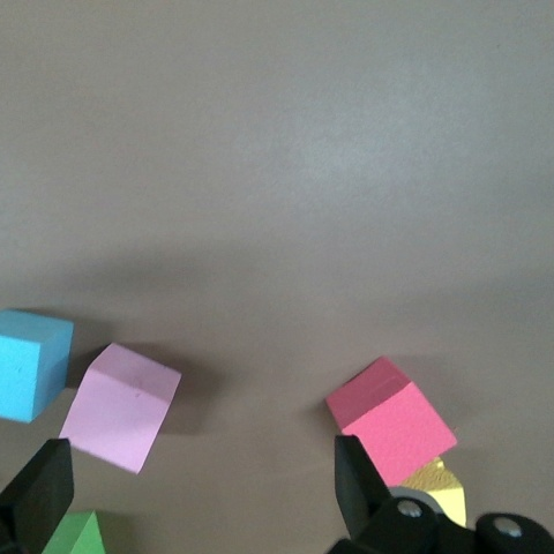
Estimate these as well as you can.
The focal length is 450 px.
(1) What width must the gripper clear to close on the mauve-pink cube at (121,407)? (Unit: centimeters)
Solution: 6.3
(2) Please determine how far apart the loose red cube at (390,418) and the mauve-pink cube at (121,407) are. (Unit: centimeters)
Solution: 18.8
